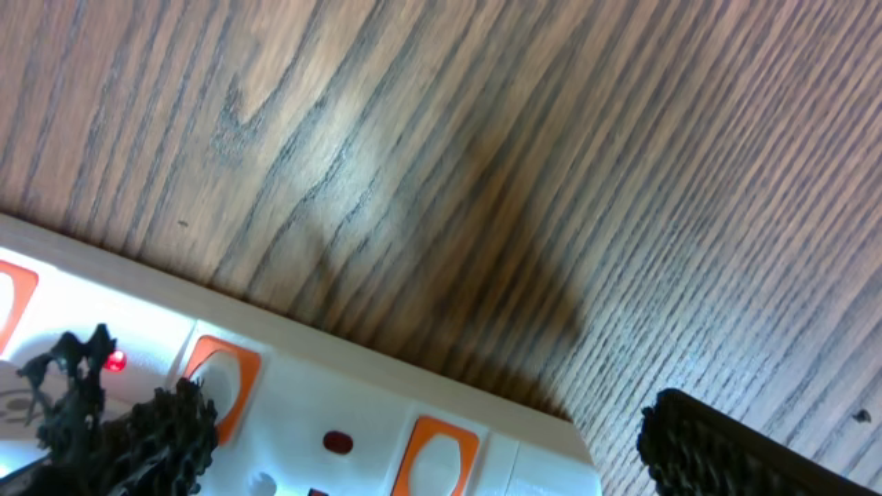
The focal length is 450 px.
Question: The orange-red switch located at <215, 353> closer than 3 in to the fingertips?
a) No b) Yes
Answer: b)

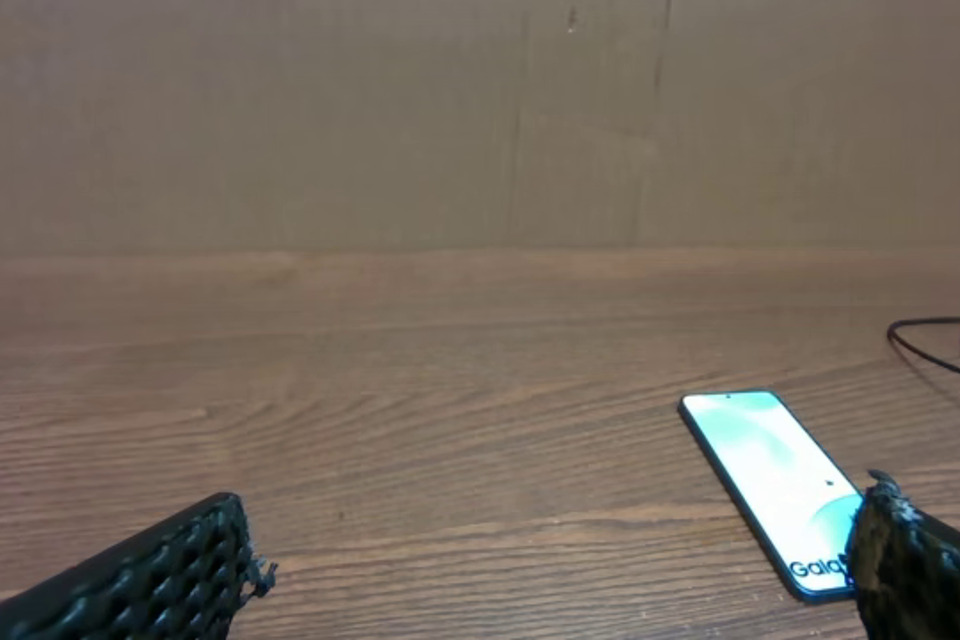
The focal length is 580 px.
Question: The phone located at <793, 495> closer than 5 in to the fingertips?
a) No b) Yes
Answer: a)

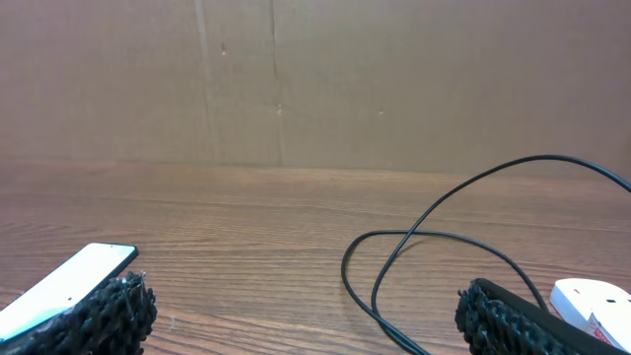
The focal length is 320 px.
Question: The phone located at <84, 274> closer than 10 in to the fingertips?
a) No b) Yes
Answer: a)

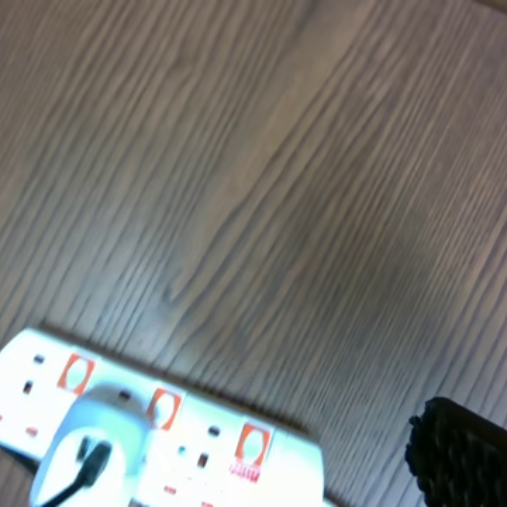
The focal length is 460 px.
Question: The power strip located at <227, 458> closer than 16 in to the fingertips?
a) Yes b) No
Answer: a)

